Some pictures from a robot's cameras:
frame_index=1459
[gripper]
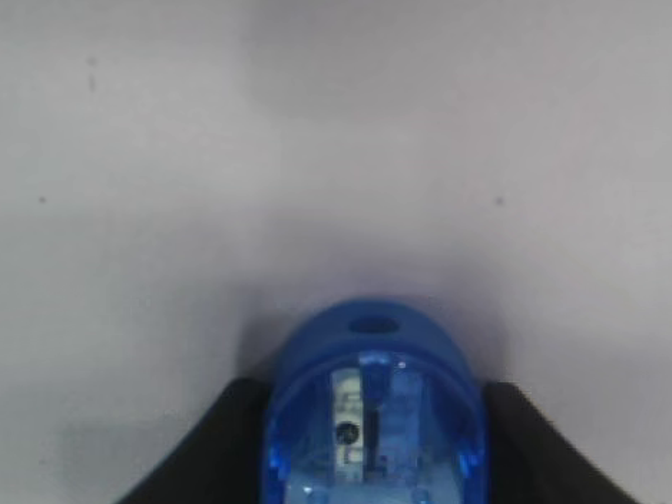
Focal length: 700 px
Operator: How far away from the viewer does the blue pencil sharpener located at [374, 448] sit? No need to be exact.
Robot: 11cm
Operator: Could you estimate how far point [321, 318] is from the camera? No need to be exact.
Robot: 11cm
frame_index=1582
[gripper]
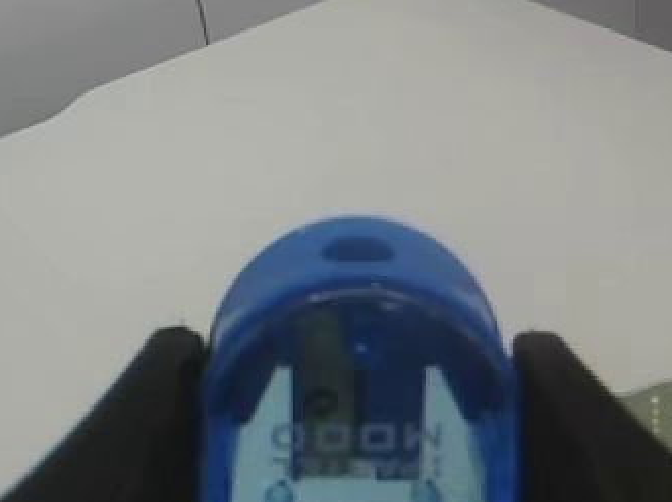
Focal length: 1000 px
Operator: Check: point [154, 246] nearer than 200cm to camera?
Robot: yes
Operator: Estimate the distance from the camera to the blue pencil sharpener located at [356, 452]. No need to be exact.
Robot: 11cm
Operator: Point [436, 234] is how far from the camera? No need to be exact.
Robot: 67cm
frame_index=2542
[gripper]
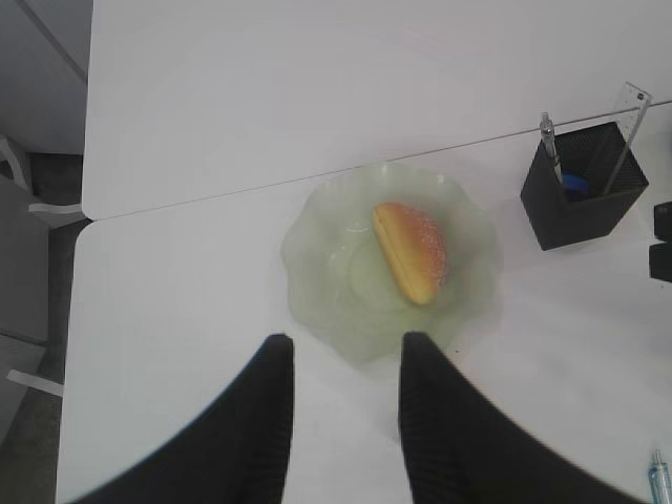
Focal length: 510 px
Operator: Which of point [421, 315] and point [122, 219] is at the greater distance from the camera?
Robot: point [122, 219]
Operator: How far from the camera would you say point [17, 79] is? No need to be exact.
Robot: 117cm
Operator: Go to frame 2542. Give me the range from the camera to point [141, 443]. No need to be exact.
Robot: 54cm
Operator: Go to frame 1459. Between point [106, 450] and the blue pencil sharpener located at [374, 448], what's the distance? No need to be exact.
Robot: 5cm
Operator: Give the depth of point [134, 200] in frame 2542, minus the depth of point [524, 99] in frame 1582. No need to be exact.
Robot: -13cm
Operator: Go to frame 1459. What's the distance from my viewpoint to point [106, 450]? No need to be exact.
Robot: 12cm
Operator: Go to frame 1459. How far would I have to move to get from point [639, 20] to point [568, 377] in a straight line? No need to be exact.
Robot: 6cm
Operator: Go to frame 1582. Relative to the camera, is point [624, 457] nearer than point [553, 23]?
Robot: yes
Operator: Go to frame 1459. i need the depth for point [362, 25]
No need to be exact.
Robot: 10cm
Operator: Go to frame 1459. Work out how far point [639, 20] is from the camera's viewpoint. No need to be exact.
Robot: 10cm
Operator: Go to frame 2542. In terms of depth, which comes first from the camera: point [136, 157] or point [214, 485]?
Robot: point [214, 485]
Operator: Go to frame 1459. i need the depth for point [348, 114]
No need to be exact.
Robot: 11cm
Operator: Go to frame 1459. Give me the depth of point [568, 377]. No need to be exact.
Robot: 12cm
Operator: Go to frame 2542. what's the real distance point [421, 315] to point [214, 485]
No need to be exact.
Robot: 49cm
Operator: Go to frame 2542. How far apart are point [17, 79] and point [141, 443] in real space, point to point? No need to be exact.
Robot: 99cm
